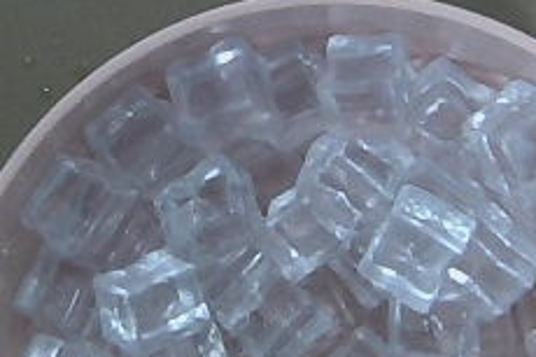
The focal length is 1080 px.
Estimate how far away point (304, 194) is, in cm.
30.8
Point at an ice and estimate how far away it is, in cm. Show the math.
Pixel: (147, 299)
Edge pixels: (100, 323), (197, 281)
Size in pixels = sqrt((197 - 100)**2 + (323 - 281)**2) = 106 px
Actual size ~ 2.9 cm
Distance from the camera = focal length * actual size / size in pixels = 1080 * 2.9 / 106 = 29.5 cm
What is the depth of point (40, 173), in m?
0.281
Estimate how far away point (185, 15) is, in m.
0.360
